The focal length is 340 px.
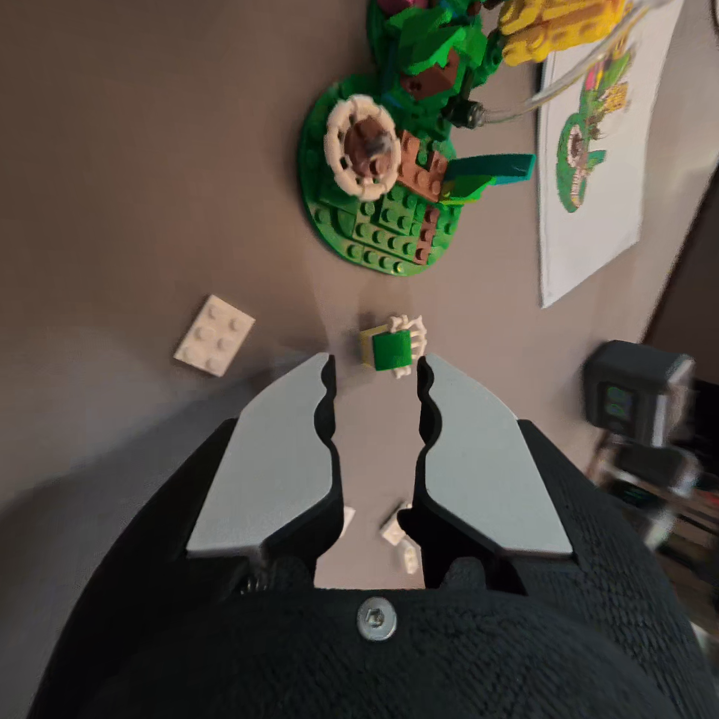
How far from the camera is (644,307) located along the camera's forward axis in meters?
0.31

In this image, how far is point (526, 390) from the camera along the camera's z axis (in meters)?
0.24

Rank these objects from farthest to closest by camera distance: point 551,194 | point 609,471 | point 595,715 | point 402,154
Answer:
point 609,471, point 551,194, point 402,154, point 595,715

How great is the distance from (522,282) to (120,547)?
8.64 inches

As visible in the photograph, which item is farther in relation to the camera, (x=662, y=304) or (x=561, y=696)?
(x=662, y=304)

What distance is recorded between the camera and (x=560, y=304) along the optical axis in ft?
0.78

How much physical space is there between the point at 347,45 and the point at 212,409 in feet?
0.44

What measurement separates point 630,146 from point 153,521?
324 mm

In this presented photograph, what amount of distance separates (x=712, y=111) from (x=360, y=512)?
16.55 inches

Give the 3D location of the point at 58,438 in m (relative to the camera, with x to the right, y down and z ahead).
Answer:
(-0.092, 0.025, 0.110)

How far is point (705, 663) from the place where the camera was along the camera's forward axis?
0.04m

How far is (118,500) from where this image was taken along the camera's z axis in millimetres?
122

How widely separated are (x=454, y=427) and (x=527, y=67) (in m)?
0.18

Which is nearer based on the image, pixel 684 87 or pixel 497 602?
pixel 497 602

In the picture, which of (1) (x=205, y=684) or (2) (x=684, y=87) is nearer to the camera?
(1) (x=205, y=684)

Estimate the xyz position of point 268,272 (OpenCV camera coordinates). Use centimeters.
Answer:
(-3.3, -3.1, 13.0)

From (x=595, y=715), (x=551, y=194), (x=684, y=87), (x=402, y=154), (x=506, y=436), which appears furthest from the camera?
(x=684, y=87)

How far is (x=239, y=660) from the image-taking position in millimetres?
44

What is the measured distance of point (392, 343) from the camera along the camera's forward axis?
146mm

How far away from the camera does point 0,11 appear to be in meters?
0.09

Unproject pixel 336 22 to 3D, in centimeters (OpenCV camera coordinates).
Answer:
(-0.7, -10.9, 12.0)

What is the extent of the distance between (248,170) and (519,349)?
187 mm

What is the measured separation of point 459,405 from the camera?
0.318 ft
